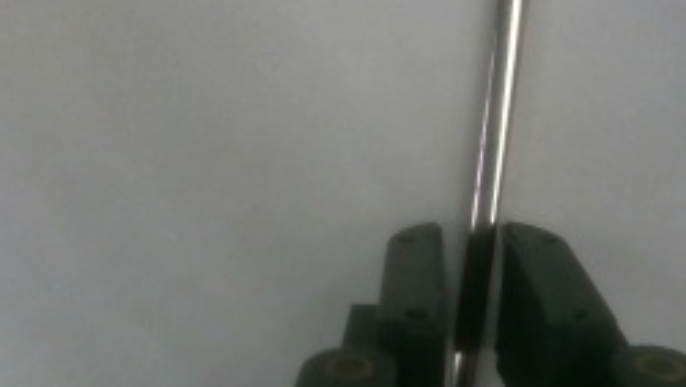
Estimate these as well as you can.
Prompt: What is the true 3D distance from the spot at pixel (x=209, y=314) to the spot at pixel (x=522, y=245)?
[1] 2.7 centimetres
[2] 6.2 centimetres
[3] 4.1 centimetres
[4] 1.7 centimetres
Response: 2

Prompt: Camera distance of the spot at pixel (x=338, y=308)?
[1] 6.0 centimetres
[2] 11.2 centimetres
Response: 2

Prompt: What's the distance to the spot at pixel (x=223, y=146) from the camera position?
[1] 11.3 centimetres
[2] 20.5 centimetres
Response: 1

Prompt: Find the distance between the spot at pixel (x=223, y=146) and the spot at pixel (x=83, y=39).
[1] 3.1 centimetres
[2] 1.4 centimetres
Response: 1

Prompt: How far does the camera sit from the spot at pixel (x=209, y=314)?
[1] 28.6 centimetres
[2] 11.5 centimetres
[3] 18.1 centimetres
Response: 2

Prompt: What depth does the camera see the spot at pixel (x=355, y=61) at?
[1] 10.8 centimetres
[2] 15.3 centimetres
Response: 1

Prompt: depth from camera for the spot at pixel (x=67, y=50)
[1] 11.5 centimetres
[2] 19.0 centimetres
Response: 1

